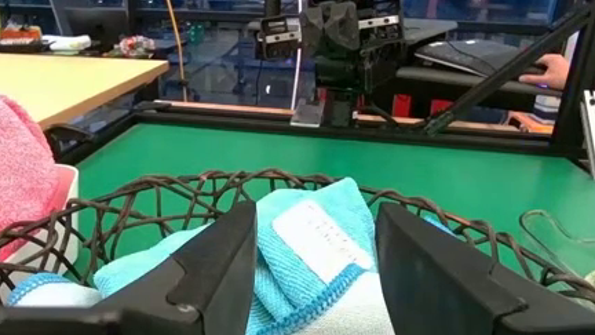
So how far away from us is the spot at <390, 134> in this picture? 75.5 centimeters.
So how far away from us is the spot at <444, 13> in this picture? 326.1 centimeters.
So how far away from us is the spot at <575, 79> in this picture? 69.9 centimeters.
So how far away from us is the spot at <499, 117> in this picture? 97.9 centimeters.
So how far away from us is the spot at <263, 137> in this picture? 73.9 centimeters.
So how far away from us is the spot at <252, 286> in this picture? 9.7 centimeters.
